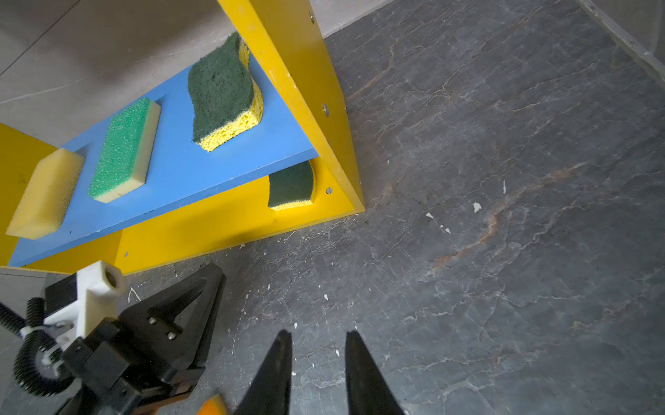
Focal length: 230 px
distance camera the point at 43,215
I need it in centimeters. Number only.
30.1
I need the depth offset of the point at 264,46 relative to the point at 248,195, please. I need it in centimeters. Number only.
-26.2
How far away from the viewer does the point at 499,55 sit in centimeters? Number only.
30.2
